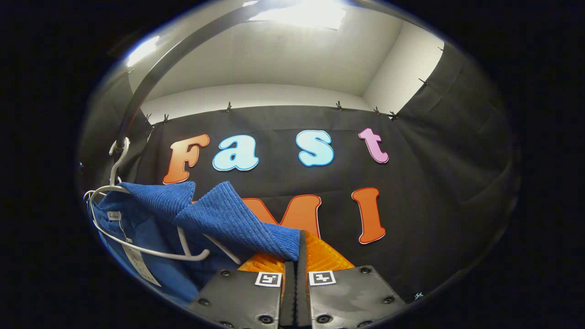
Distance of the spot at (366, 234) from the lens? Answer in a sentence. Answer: From the viewpoint of this photo, the spot at (366, 234) is 51 cm away.
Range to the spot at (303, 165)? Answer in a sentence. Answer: Measured from the camera, the spot at (303, 165) is 67 cm away.
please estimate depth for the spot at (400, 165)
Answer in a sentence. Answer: By my estimate, the spot at (400, 165) is 76 cm from the camera.
